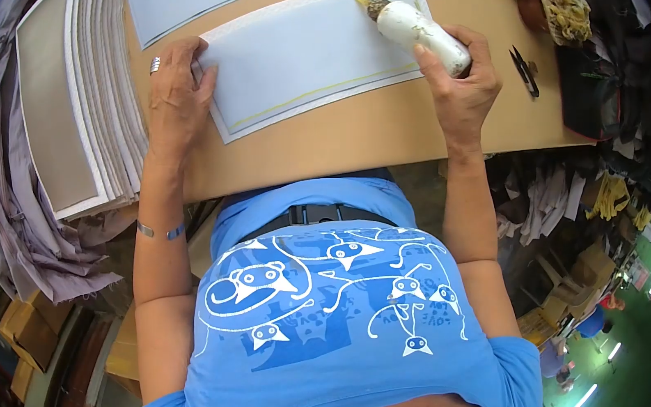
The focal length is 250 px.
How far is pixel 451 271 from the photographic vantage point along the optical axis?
0.196m

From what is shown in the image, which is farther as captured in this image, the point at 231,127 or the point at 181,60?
the point at 231,127

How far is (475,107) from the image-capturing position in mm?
176

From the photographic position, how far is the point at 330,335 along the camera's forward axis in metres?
0.151

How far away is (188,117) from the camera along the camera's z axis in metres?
0.188

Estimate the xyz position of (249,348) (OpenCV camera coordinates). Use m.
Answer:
(-0.051, 0.097, 0.142)

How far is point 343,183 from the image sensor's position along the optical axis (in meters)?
0.290

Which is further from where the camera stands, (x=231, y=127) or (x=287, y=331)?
(x=231, y=127)

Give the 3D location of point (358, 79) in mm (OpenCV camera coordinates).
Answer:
(37, -139, 255)

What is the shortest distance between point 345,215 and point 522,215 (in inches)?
33.52

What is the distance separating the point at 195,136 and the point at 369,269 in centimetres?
18.9

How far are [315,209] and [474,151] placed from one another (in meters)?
0.171

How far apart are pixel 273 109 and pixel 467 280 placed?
283 mm

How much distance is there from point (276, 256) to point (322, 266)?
3.4cm

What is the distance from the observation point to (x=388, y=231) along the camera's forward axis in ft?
0.683

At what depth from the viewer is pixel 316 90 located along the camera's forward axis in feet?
0.836

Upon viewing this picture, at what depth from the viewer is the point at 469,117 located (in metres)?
0.184

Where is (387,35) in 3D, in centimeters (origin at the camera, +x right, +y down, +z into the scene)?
(6.1, -16.5, 20.2)

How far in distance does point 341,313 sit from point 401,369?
59 millimetres

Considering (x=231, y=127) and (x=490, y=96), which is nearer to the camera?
(x=490, y=96)

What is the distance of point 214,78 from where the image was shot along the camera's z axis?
8.37 inches
